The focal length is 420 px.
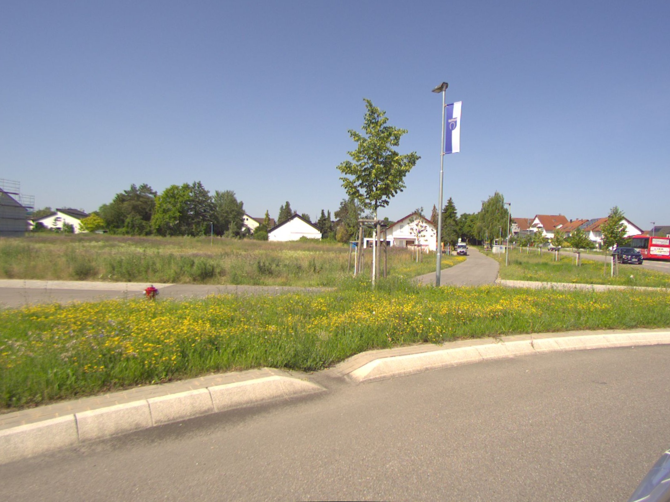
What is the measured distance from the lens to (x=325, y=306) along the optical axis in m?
7.31

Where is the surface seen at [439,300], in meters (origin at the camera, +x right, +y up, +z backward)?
(2.09, -0.95, -8.21)

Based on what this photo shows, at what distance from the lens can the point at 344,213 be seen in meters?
19.3

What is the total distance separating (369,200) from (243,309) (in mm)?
4486

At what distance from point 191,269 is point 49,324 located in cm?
1294

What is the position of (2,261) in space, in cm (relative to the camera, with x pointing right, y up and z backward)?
(-1519, -46, -1938)

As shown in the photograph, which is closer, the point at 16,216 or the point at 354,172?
the point at 354,172

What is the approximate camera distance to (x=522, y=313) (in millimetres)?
6773

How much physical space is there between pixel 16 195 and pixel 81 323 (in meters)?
82.3

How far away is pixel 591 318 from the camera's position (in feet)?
23.1

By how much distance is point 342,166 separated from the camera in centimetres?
1001

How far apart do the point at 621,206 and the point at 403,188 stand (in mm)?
22935

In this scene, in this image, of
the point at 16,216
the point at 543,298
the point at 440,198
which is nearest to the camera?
the point at 543,298

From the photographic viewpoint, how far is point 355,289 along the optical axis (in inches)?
351

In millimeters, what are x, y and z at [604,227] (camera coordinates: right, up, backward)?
(17217, 1453, -26165)

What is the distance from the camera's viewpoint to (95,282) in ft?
57.5

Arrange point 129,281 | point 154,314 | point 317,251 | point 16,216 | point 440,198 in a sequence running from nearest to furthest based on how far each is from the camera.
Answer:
point 154,314, point 440,198, point 129,281, point 317,251, point 16,216

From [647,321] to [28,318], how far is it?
979cm

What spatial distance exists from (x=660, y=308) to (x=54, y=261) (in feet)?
78.7

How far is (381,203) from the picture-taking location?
32.6ft

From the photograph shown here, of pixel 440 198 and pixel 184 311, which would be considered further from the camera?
pixel 440 198

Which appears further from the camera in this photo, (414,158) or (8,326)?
(414,158)

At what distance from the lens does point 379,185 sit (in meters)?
9.32
